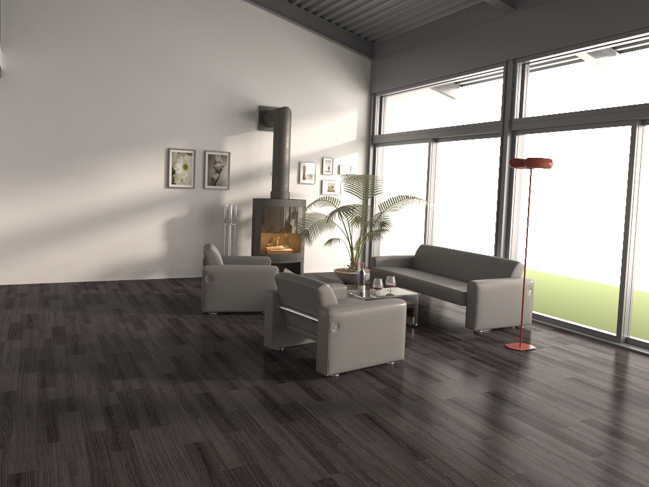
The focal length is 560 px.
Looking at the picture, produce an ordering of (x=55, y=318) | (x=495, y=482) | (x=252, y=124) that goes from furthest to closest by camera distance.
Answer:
(x=252, y=124), (x=55, y=318), (x=495, y=482)

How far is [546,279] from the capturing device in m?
9.63

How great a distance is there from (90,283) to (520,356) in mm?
5679

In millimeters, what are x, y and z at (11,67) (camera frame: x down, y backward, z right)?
(-1991, -7255, -4040)

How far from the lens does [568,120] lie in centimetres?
607

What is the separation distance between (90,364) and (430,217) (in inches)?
212

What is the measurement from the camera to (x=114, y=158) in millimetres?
7896

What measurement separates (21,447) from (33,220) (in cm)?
517

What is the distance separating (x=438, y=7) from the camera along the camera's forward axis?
25.5ft

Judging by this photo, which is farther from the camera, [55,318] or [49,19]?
[49,19]

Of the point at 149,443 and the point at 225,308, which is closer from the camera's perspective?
the point at 149,443

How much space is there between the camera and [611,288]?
9026 millimetres

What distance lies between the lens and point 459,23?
7.60 meters

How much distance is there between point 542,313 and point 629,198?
6.48 feet

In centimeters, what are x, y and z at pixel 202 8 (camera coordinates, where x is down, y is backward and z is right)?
(-314, -829, -180)

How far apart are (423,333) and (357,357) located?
1529mm

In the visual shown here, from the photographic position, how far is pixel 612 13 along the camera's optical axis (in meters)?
5.57

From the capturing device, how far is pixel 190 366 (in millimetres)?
4425

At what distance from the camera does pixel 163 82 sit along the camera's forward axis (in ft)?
26.7

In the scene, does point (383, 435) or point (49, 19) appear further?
point (49, 19)

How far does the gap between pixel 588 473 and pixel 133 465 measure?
2.38m

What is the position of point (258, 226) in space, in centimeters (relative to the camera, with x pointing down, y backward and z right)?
(6, -828, -98)

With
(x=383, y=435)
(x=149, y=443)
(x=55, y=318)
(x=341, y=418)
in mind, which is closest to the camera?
(x=149, y=443)
